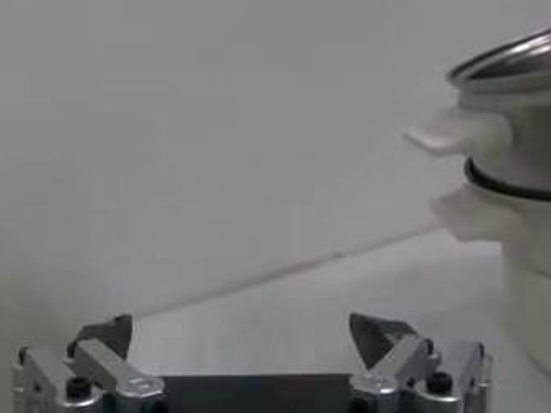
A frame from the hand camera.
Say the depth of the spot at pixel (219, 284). 73.8 centimeters
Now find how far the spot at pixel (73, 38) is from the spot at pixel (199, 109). 18.0 centimeters
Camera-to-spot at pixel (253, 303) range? 67.4 centimeters
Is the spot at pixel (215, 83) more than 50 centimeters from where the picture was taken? Yes
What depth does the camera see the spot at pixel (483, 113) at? 34.1 centimeters
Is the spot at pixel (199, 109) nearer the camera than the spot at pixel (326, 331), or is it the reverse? The spot at pixel (326, 331)
